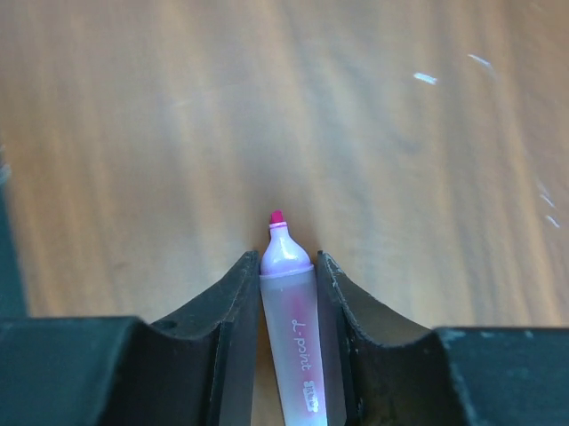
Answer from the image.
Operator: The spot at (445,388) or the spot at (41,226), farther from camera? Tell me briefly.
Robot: That's the spot at (41,226).
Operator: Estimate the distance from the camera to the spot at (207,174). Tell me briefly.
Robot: Roughly 0.156 meters.
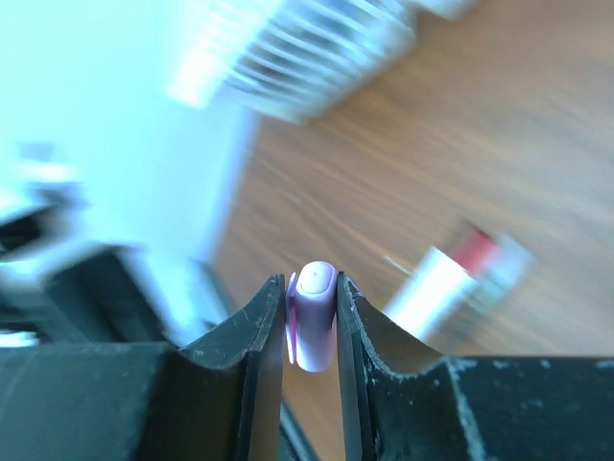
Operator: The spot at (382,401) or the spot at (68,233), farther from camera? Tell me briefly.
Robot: That's the spot at (68,233).
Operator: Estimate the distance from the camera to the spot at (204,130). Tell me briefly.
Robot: Roughly 0.693 meters.
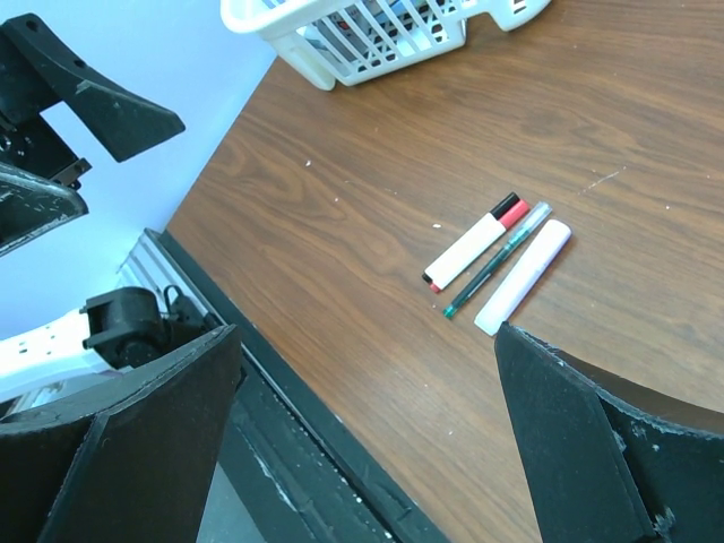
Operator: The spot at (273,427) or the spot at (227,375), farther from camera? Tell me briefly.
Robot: That's the spot at (273,427).
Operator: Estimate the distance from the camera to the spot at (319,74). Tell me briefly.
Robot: Roughly 0.590 meters.
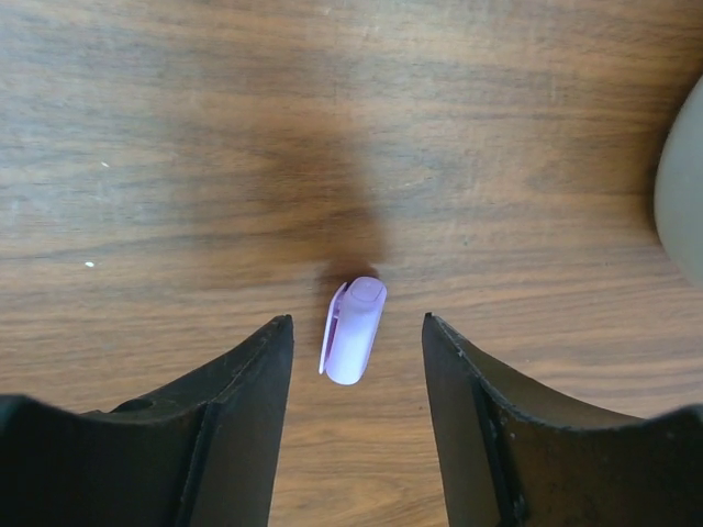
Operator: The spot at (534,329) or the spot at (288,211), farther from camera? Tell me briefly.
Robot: That's the spot at (534,329).
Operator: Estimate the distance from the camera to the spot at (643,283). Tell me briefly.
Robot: Roughly 0.210 meters.
